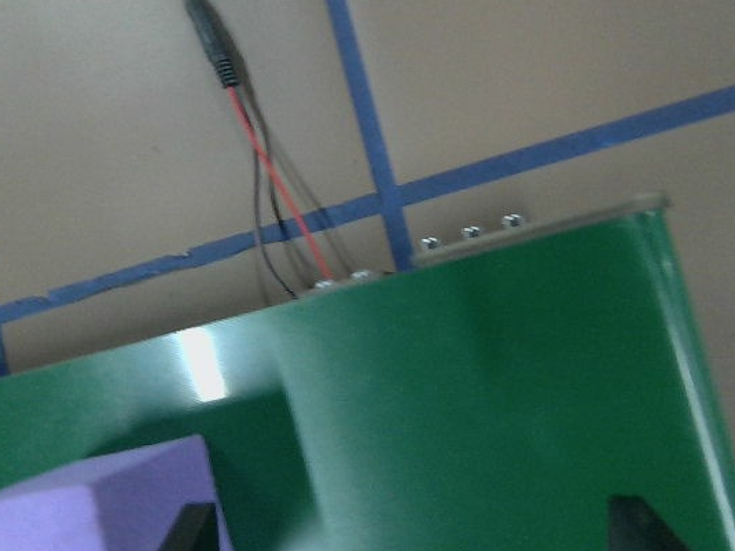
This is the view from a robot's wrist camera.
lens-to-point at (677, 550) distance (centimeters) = 12
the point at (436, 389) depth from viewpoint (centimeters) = 21
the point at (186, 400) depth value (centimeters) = 24
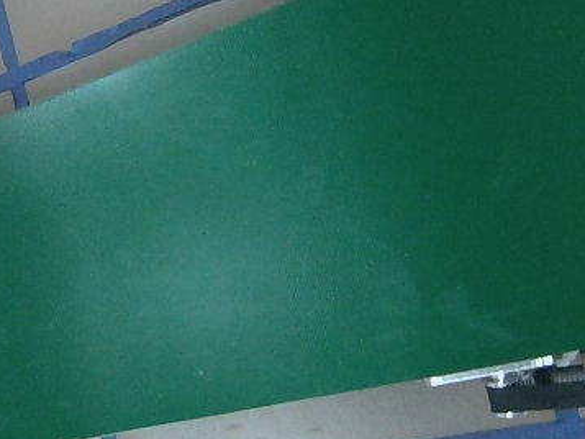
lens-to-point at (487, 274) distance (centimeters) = 28
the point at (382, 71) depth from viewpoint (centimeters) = 29
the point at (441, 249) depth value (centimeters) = 28
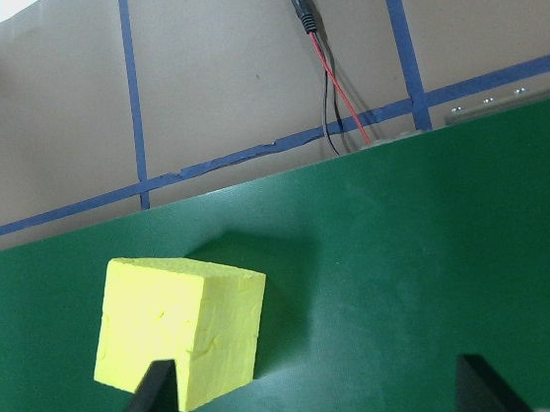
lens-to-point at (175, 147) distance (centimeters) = 39
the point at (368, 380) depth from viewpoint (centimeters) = 23
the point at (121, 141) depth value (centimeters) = 42
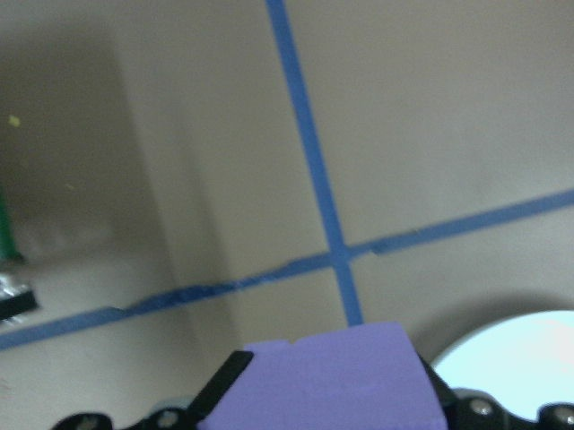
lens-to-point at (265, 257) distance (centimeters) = 25
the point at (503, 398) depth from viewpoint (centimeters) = 25
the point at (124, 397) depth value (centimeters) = 26
